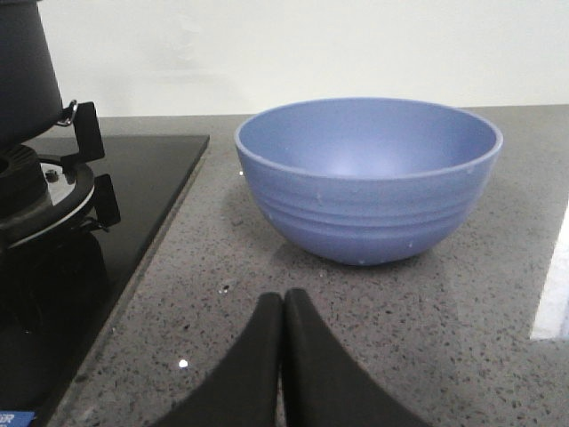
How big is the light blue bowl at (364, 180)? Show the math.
Real size ≈ 12.0 cm
Edges: (247, 181), (486, 181)
Apparent size = 486 - 247 = 239 px
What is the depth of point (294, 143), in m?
0.32
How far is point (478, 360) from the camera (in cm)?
19.2
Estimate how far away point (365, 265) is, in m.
0.26
